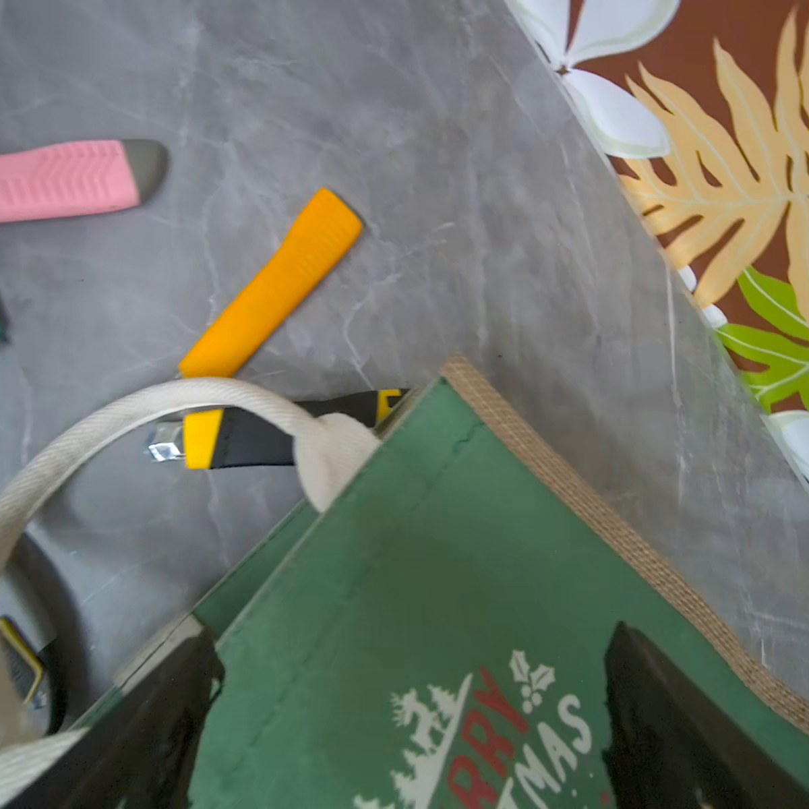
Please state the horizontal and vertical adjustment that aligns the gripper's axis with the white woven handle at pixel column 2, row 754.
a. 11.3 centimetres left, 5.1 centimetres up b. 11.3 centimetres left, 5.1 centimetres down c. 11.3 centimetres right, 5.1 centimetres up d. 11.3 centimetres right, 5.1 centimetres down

b.

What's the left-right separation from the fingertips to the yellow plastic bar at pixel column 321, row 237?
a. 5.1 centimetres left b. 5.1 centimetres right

a.

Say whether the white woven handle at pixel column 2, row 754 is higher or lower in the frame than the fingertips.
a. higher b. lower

b.

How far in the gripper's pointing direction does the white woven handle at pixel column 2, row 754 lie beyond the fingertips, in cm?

0.9 centimetres

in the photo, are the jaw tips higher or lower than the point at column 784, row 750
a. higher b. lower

a.

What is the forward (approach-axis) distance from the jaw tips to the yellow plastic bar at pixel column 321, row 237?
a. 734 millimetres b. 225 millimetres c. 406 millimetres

b.

